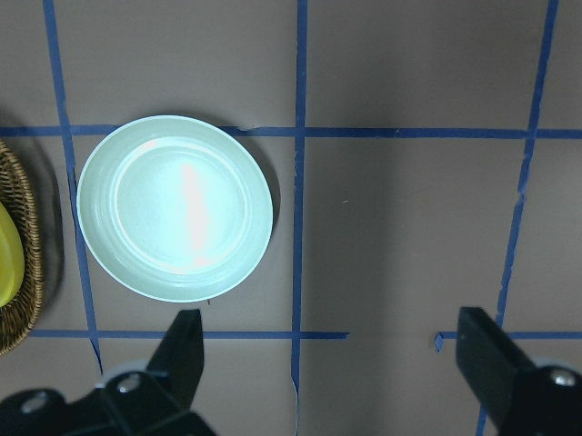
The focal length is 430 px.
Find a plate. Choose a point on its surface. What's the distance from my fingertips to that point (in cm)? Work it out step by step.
Where the fingertips would meet: at (328, 319), depth: about 15.9 cm
Plate: at (175, 206), depth: about 45.2 cm
Ahead = object depth - fingertip depth = 45.2 - 15.9 = 29.3 cm
Right of the fingertips: about -14.1 cm
Down from the fingertips: about -4.9 cm
Total distance = sqrt(ahead^2 + right^2 + down^2) = sqrt(29.3^2 + (-14.1)^2 + (-4.9)^2) = 32.9 cm
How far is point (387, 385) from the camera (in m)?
0.526
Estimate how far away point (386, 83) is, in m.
0.424
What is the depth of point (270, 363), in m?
0.515
